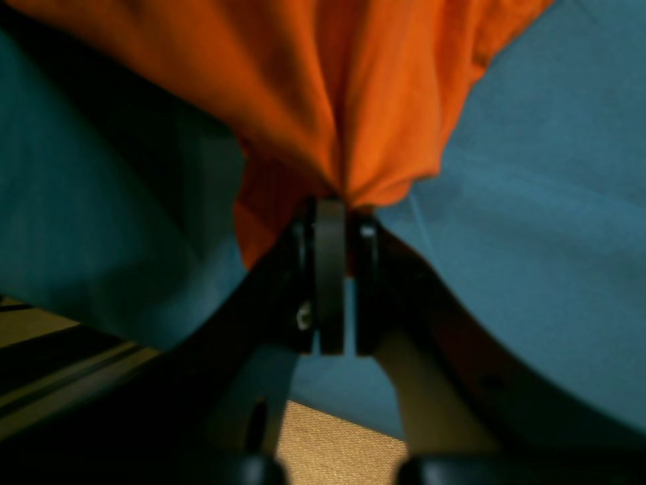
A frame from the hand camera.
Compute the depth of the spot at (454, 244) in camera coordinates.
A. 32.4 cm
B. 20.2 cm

B. 20.2 cm

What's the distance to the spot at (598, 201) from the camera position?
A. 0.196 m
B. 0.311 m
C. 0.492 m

A. 0.196 m

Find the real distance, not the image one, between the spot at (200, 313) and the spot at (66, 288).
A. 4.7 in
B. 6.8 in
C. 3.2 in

C. 3.2 in

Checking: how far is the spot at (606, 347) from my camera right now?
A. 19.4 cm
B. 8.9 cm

A. 19.4 cm

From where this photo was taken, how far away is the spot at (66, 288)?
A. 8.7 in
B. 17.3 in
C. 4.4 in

A. 8.7 in

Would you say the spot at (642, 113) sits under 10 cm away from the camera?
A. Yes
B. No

B. No

